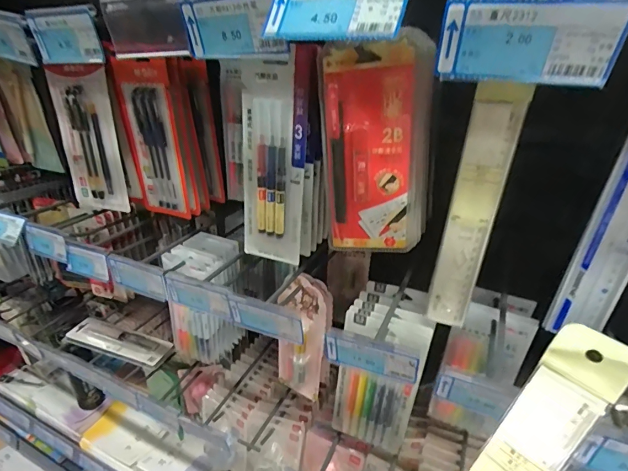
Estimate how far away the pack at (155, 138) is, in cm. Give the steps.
Opposite edges: (138, 60), (163, 213)
Real size ≈ 19.7 cm
Apparent size = √((163 - 138)² + (213 - 60)²) = 155 px
Focal length ≈ 400 px
Depth = focal length × real size / apparent size = 400 × 19.7 / 155 = 50.8 cm
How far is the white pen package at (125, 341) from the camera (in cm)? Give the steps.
Opposite edges: (72, 328), (167, 359)
Real size ≈ 18.4 cm
Apparent size = √((167 - 72)² + (359 - 328)²) = 100 px
Depth = focal length × real size / apparent size = 400 × 18.4 / 100 = 73.6 cm
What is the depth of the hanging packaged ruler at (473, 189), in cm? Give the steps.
Opposite edges: (508, 82), (439, 323)
Real size ≈ 22.7 cm
Apparent size = √((508 - 439)² + (323 - 82)²) = 251 px
Depth = focal length × real size / apparent size = 400 × 22.7 / 251 = 36.2 cm
